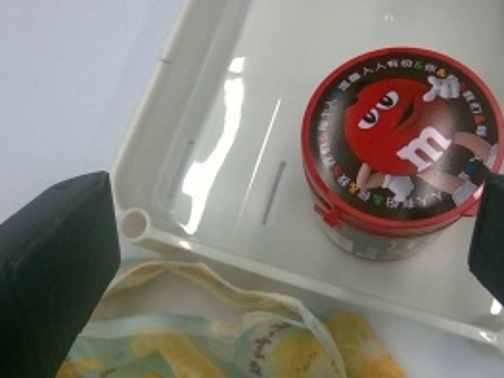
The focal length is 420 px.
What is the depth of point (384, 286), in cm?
19.6
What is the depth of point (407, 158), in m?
0.131
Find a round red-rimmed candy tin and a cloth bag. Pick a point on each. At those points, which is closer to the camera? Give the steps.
Round red-rimmed candy tin: at (405, 133), depth ~ 13.3 cm
Cloth bag: at (265, 373), depth ~ 16.6 cm
Comparison: 13.3 < 16.6
Answer: round red-rimmed candy tin
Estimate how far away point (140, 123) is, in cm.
20.7
